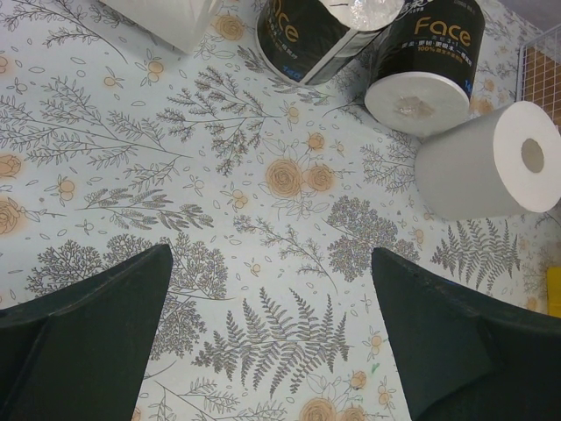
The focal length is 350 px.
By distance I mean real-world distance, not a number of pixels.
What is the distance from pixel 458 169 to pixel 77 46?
37.6 cm

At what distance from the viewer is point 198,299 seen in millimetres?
304

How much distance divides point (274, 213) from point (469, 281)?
26.9 cm

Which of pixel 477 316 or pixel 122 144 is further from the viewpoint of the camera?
pixel 122 144

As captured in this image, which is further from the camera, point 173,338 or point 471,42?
point 471,42

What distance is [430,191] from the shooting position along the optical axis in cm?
39.2

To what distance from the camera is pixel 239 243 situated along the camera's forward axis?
1.058ft

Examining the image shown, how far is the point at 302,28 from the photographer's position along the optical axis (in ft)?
0.939

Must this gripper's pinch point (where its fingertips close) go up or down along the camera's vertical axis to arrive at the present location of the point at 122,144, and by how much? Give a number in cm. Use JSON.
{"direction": "up", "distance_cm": 7.8}

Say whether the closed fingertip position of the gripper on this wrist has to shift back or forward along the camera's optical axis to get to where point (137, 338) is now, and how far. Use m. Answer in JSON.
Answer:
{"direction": "back", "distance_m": 0.036}

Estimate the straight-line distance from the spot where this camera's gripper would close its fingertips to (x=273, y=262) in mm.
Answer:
186

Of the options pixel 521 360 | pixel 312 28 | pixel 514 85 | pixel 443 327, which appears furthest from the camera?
pixel 514 85

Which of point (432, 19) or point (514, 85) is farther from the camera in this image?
point (514, 85)

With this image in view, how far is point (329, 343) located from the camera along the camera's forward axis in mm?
345

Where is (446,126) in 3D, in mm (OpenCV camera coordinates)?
(184, -92, 362)

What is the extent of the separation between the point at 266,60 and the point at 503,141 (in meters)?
0.241

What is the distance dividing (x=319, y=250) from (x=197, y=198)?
0.132m

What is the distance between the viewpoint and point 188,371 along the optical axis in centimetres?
29.5

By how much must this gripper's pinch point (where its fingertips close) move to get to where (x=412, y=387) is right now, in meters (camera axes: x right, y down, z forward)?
(0.045, 0.037, -0.042)

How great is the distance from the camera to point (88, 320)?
84 mm

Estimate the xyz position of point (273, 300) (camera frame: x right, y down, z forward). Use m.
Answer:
(-0.001, 0.083, 0.328)

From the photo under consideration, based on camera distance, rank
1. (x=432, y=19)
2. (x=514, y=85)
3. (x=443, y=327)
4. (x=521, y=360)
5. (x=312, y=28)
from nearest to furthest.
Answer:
1. (x=521, y=360)
2. (x=443, y=327)
3. (x=312, y=28)
4. (x=432, y=19)
5. (x=514, y=85)

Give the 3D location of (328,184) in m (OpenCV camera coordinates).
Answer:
(0.058, -0.031, 0.363)

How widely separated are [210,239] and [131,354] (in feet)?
0.671

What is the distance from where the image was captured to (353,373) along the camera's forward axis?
0.351m

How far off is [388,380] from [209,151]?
303 millimetres

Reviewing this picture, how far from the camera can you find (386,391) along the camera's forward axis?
1.191 ft
